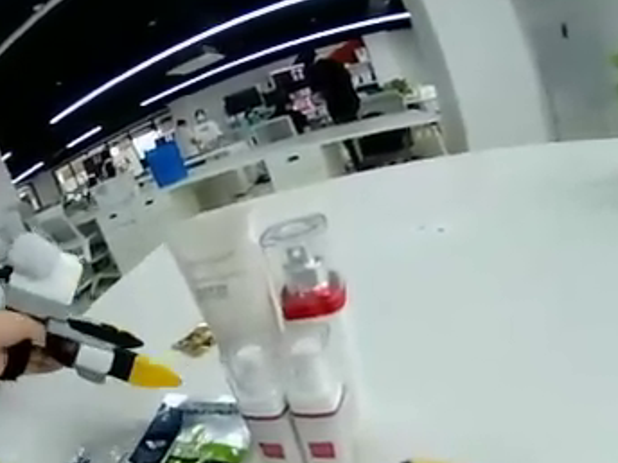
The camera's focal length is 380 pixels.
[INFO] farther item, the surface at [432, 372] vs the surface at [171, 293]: the surface at [171, 293]
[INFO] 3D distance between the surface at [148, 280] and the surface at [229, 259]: 611 millimeters
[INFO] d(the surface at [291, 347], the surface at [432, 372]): 173 millimeters
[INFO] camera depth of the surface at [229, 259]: 211 millimeters
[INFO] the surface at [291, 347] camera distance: 186 millimeters
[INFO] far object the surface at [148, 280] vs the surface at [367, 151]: the surface at [367, 151]
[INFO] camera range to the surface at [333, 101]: 3823 millimeters
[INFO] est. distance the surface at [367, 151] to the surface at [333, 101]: 1012 millimeters
